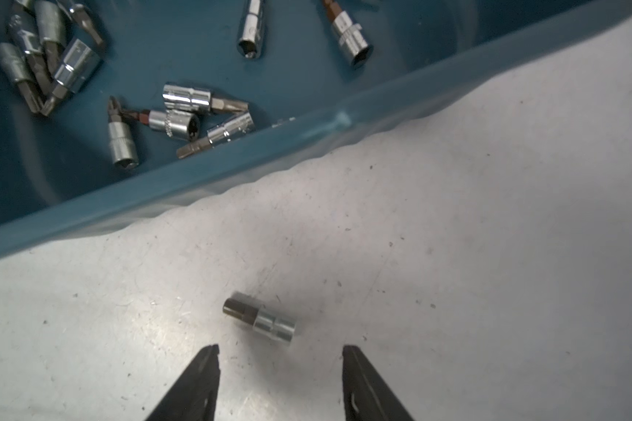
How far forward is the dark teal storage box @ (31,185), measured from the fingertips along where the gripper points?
4.7 cm along the approach axis.

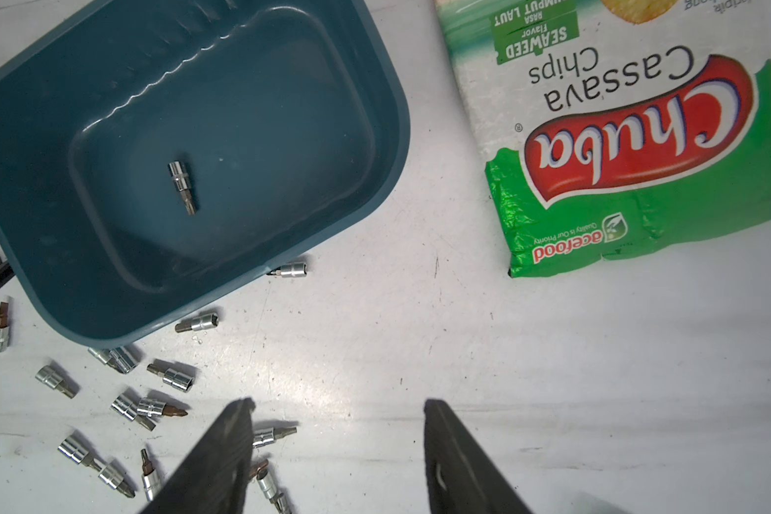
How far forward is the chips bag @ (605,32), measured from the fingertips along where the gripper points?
17.8 cm along the approach axis.

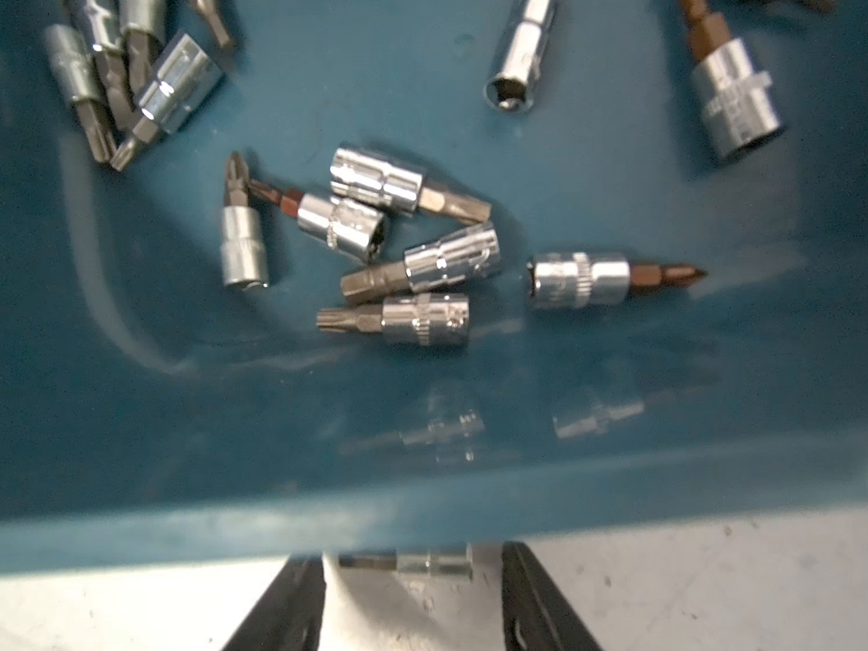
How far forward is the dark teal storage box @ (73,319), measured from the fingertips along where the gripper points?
2.7 cm along the approach axis.

